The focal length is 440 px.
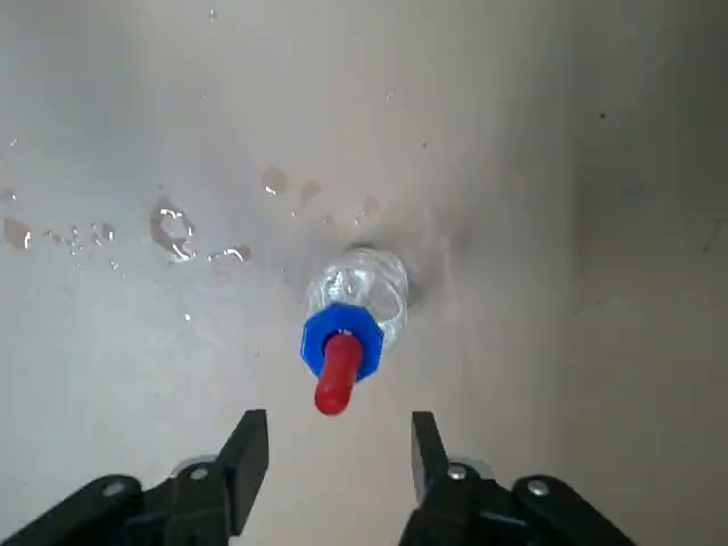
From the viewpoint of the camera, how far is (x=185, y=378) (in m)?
0.320

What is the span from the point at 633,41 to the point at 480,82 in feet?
0.277

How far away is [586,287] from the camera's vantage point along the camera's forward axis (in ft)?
0.899

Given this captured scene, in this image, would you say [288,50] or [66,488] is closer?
[288,50]

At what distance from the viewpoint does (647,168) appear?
256 mm

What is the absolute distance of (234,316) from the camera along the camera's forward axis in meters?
0.305

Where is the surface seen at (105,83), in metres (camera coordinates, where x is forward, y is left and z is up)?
(0.281, 0.167, 0.123)

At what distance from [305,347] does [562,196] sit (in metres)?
0.181

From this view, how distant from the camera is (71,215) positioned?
0.303 meters

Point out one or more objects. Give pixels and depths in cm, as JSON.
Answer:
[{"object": "dropper bottle", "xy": [370, 286], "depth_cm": 22.2}]

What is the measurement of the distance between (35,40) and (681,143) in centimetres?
40.1

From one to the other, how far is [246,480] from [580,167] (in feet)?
0.799

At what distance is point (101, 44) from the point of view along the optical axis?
276 millimetres

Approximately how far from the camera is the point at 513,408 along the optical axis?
296 millimetres

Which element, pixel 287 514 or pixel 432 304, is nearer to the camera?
pixel 432 304

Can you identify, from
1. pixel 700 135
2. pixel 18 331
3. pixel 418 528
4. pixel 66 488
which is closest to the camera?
pixel 418 528

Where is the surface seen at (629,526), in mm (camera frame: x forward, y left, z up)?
(305, -184, -175)

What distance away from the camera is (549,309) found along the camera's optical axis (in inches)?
11.01
